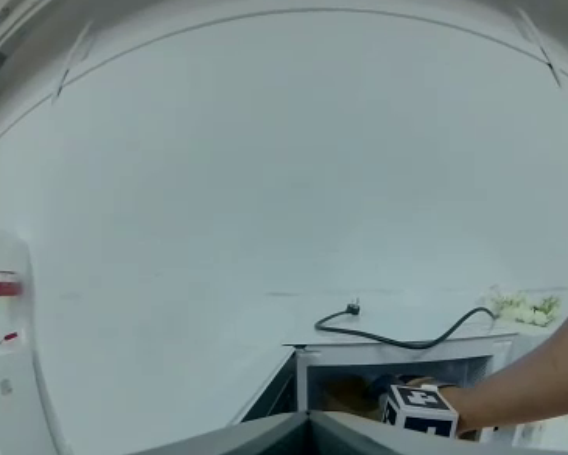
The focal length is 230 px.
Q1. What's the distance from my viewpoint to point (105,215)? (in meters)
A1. 0.783

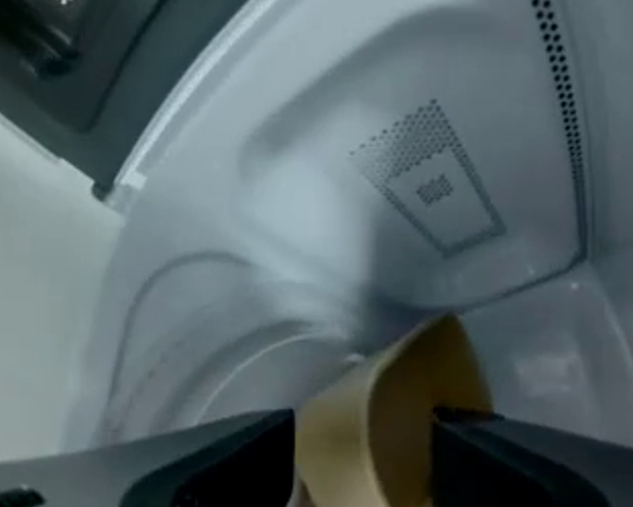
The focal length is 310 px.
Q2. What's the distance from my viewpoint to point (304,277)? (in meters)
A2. 0.207

